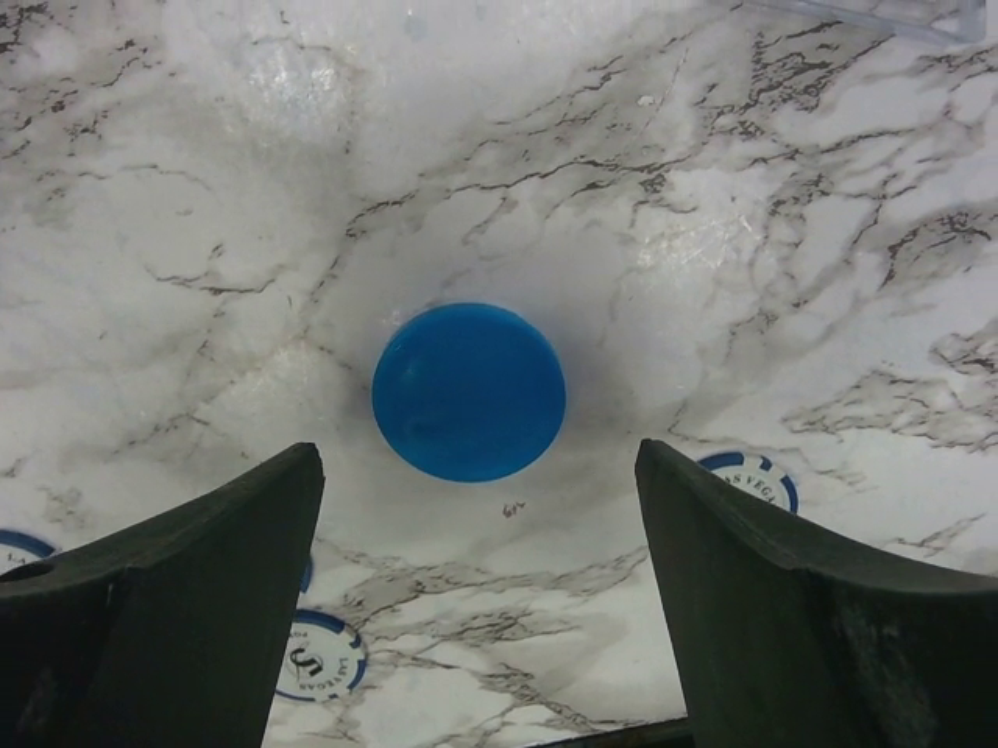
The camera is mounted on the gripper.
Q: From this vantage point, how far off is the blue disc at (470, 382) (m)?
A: 0.157 metres.
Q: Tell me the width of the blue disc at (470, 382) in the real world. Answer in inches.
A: 1.9 inches.
